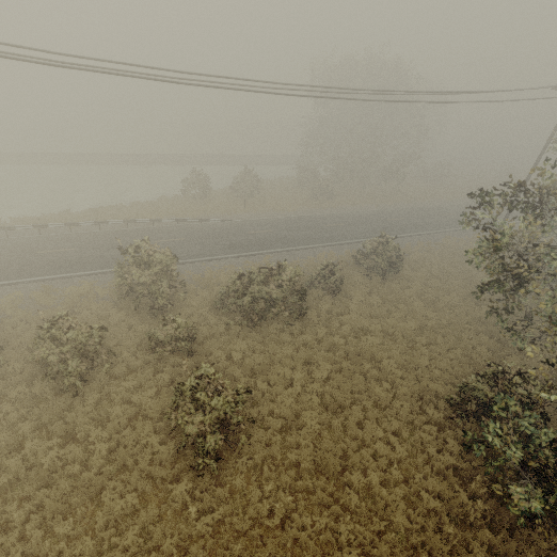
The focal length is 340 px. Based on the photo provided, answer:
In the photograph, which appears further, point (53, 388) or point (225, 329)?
point (225, 329)

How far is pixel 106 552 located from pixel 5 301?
13991mm

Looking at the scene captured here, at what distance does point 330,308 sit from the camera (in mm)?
19291

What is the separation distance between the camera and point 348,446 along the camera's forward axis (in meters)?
11.8

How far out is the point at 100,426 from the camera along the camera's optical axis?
1183cm

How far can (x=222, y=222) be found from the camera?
3051cm

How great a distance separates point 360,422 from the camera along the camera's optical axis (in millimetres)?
12844

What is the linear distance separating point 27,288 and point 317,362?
1655 centimetres

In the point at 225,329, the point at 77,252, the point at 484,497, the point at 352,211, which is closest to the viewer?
the point at 484,497

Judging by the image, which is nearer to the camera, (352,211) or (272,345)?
(272,345)

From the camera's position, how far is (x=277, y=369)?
14.6 meters

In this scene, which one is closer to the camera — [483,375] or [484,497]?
[484,497]

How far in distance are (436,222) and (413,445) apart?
28021 millimetres

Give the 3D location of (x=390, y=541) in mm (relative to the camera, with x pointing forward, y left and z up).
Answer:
(8940, -2990, -7060)

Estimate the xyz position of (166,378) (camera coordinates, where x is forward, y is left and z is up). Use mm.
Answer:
(13396, 4432, -3978)

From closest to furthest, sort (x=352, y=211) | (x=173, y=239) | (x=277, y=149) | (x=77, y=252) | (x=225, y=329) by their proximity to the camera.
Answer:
1. (x=225, y=329)
2. (x=77, y=252)
3. (x=173, y=239)
4. (x=352, y=211)
5. (x=277, y=149)

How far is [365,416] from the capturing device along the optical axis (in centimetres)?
1310

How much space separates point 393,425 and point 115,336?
12.7 meters

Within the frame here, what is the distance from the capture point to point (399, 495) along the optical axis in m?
10.3
